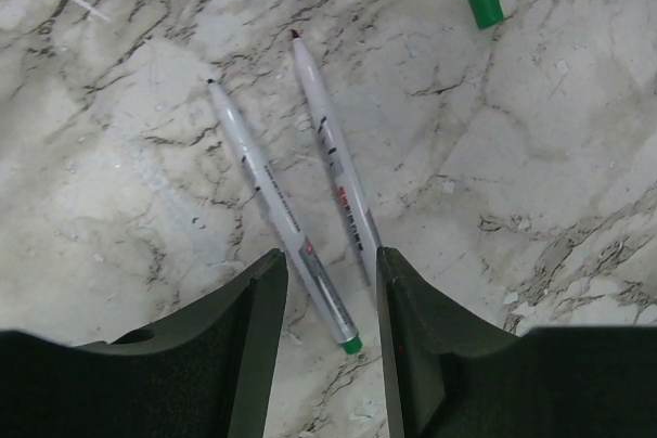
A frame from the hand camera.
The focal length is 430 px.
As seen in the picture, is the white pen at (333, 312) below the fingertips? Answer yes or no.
yes
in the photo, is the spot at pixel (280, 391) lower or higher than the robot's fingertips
lower
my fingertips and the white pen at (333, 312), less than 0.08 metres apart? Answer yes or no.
yes
